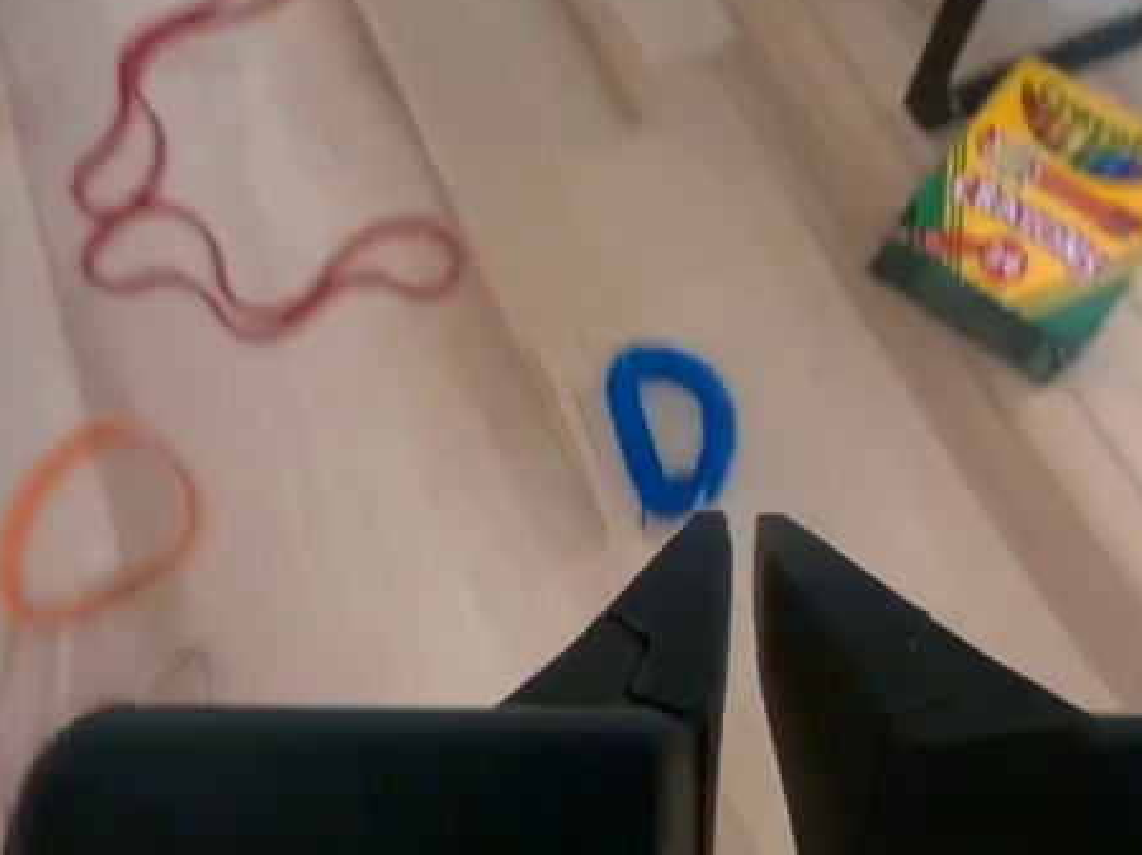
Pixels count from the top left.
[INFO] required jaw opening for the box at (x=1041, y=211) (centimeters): 7.0
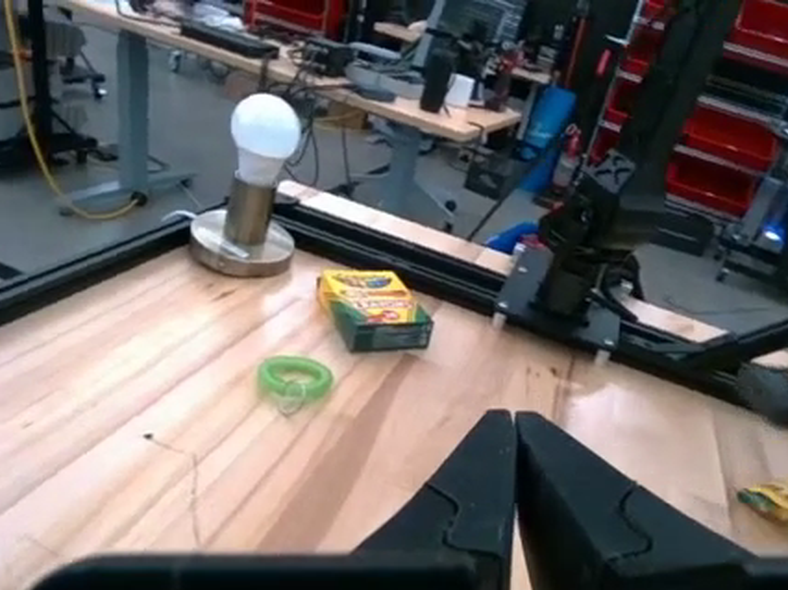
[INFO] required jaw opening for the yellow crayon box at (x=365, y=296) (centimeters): 8.3
